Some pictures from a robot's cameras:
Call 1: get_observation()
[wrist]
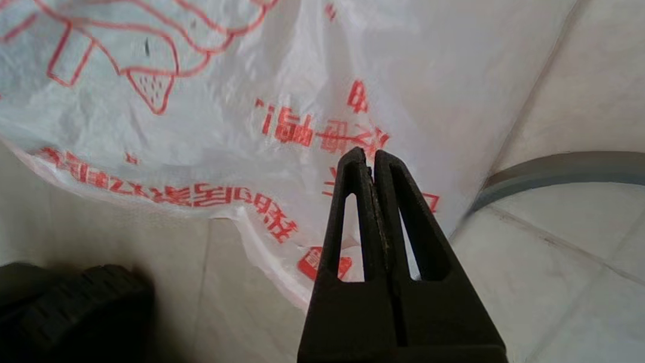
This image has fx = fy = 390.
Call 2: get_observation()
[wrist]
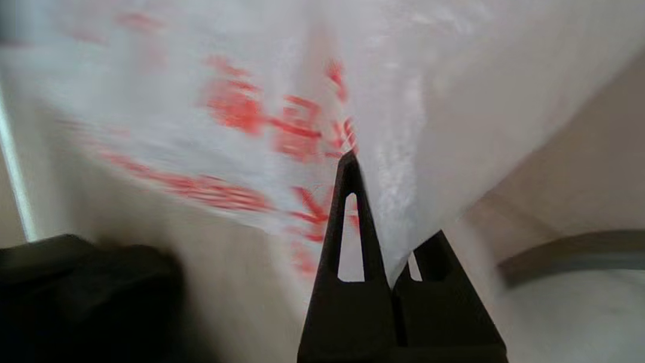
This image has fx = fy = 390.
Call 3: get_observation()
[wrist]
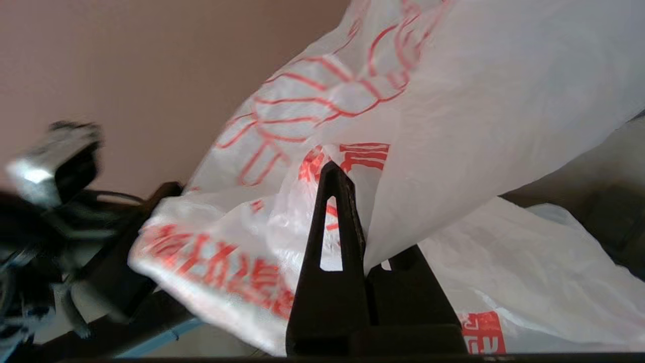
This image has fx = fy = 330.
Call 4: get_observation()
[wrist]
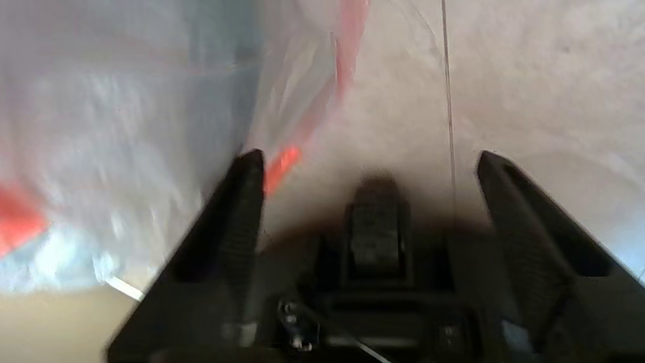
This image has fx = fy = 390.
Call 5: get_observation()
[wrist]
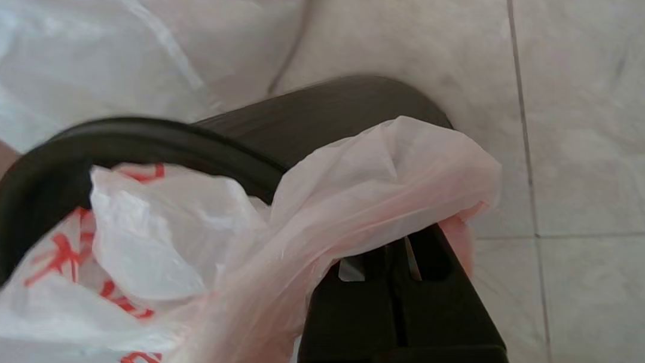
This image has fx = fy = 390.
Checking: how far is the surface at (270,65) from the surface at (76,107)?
6.7 inches.
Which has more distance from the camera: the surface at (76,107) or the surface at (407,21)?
The surface at (407,21).
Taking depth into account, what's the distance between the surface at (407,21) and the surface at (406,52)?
1.1 inches.
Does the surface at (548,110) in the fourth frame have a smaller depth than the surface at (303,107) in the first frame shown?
No.
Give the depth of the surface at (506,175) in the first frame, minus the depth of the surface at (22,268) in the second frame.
-8.3 inches.
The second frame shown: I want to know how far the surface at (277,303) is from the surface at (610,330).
10.3 inches.
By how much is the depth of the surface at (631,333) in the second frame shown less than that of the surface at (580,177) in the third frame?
15.4 inches.
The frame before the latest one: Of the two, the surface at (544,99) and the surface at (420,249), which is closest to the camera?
The surface at (544,99).
